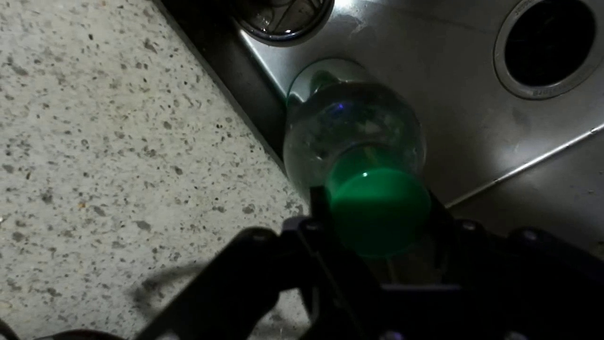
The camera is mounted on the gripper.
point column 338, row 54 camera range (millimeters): 361
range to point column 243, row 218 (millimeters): 255
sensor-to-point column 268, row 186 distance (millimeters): 244
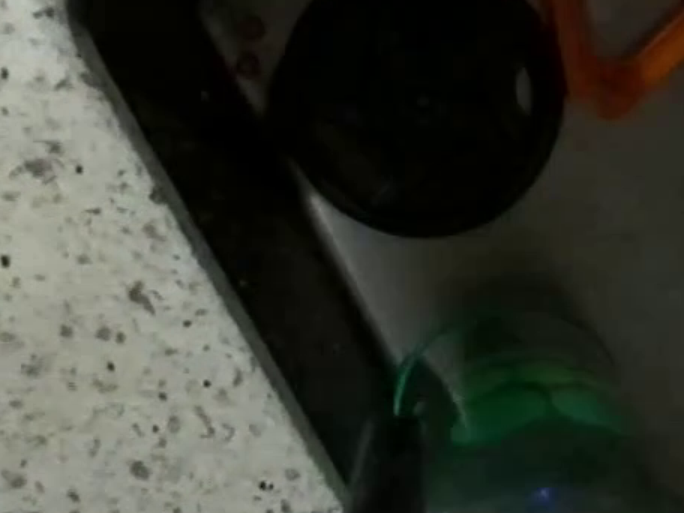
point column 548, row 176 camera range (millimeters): 440
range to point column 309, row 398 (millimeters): 338
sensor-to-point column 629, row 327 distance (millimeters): 455
